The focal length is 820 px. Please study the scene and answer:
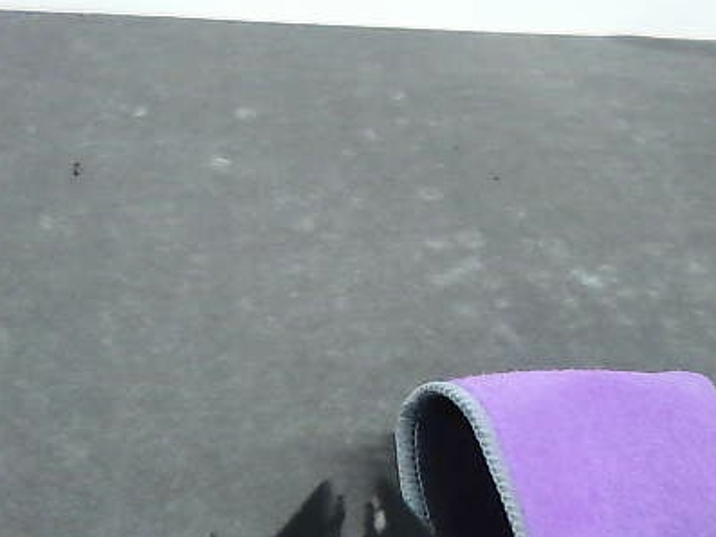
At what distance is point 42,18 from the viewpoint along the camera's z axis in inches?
25.83

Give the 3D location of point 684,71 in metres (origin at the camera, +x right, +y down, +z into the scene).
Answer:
(0.275, -0.166, 0.707)

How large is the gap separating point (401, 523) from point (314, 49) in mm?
595

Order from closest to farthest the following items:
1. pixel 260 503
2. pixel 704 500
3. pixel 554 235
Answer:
1. pixel 704 500
2. pixel 260 503
3. pixel 554 235

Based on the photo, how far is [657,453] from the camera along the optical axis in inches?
9.76

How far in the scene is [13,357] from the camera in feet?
1.027

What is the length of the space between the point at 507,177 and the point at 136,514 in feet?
1.044

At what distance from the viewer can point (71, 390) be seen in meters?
0.301

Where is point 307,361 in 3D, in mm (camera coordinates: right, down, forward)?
(-20, 38, 329)

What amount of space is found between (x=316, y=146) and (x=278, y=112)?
2.18 inches

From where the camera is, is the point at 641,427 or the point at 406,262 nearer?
the point at 641,427

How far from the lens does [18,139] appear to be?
0.472 m

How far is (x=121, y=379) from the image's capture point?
309mm

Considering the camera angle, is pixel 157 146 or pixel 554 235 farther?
pixel 157 146

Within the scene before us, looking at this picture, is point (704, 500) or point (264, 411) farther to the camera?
point (264, 411)

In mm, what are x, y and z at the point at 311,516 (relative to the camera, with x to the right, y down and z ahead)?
(-6, 34, 111)

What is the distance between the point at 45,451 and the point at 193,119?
29.3cm

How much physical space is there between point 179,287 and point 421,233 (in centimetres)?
13.2

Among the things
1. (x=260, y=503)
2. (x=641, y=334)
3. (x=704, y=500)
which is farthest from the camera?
(x=641, y=334)

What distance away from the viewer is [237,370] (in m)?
0.320

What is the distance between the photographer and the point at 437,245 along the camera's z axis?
419 millimetres

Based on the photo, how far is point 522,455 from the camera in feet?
0.722

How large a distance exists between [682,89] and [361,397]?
1.571 feet
